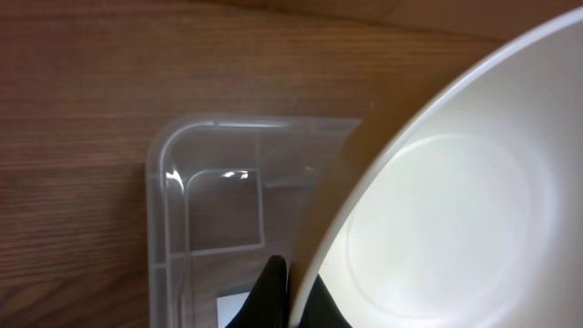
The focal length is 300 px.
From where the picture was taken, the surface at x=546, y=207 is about 0.141 metres away.
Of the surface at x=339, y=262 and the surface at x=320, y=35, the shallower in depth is the surface at x=339, y=262.
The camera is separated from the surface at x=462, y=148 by 0.126 metres.
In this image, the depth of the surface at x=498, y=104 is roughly 0.116 metres.
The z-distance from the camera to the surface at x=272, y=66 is 0.316 metres.
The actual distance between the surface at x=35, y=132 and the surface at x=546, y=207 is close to 0.350 metres.
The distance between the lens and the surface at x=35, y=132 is 0.239 metres.
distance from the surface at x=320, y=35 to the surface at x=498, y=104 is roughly 0.262 metres
